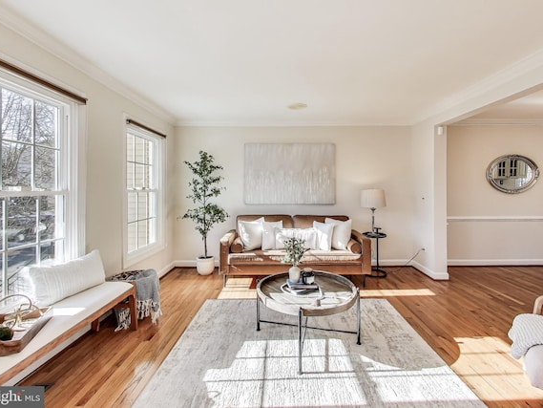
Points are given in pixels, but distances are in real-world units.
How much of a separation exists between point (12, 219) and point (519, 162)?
665 cm

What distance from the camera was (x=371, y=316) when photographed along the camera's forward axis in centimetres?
286

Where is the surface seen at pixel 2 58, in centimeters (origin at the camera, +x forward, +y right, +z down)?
(192, -178, -96)

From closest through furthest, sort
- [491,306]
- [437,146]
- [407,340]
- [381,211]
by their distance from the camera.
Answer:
[407,340], [491,306], [437,146], [381,211]

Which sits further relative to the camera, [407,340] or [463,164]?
[463,164]

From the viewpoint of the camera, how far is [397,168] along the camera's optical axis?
15.5 ft

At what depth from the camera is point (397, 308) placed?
3071mm

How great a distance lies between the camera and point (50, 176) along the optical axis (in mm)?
2441

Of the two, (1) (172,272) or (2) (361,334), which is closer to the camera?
(2) (361,334)

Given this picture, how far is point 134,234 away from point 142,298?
1.17 m

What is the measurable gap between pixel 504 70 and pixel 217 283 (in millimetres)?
4164

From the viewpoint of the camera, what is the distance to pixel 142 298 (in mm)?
2811

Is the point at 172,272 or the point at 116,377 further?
the point at 172,272

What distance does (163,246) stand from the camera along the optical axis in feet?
14.5

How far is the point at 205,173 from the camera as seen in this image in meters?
4.59

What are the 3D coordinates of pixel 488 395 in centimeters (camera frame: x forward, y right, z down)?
(173, 140, 123)

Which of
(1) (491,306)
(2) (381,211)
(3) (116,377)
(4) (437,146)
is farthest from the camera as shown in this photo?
(2) (381,211)

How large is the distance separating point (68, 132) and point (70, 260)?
44.8 inches

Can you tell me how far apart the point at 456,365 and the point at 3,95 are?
3.80 m

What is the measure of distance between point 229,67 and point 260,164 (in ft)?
7.11

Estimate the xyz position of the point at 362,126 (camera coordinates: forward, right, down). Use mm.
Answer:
(4740, 1573, -1336)

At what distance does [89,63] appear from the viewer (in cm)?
265

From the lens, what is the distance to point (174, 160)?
4788 mm
